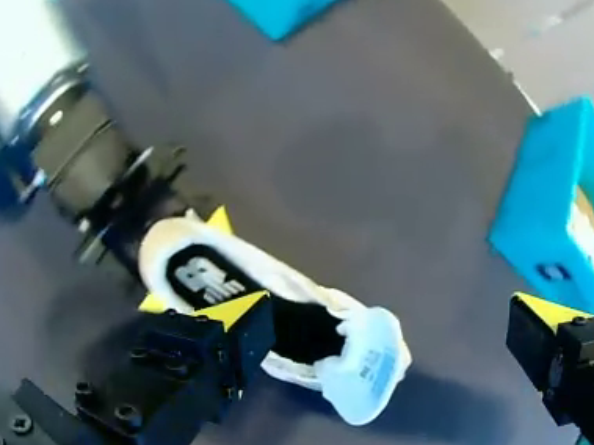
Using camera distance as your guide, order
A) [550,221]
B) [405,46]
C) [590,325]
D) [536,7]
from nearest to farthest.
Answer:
[590,325], [550,221], [405,46], [536,7]

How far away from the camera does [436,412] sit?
0.387m

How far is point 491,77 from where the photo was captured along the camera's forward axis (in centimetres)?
48.1

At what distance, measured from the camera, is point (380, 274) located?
1.253 ft

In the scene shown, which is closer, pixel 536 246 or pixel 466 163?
pixel 536 246

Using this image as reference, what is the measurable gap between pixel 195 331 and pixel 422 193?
0.389 m

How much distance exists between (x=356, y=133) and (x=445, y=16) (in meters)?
0.328

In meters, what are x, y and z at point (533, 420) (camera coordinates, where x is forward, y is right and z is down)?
(0.445, 0.419, 0.425)

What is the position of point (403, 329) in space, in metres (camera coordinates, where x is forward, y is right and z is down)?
(0.384, 0.125, 0.138)

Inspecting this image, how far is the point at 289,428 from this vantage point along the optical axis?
0.331 meters

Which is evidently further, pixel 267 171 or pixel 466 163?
pixel 466 163

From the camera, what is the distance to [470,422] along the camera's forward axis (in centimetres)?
40.2

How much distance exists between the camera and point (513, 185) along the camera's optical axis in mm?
448

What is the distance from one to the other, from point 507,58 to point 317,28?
5.340 ft

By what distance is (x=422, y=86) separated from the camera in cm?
42.7

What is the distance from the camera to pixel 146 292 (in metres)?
0.307

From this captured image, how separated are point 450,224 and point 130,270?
1.314ft

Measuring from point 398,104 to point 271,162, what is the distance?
19.8 cm

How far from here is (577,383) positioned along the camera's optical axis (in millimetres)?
52

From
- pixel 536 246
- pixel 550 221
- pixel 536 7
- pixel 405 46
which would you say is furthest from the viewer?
pixel 536 7

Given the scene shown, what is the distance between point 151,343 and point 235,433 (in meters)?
0.320

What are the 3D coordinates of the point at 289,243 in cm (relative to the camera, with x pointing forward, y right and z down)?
(35.5, -0.9, 2.3)

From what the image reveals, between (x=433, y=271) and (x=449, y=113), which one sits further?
(x=449, y=113)
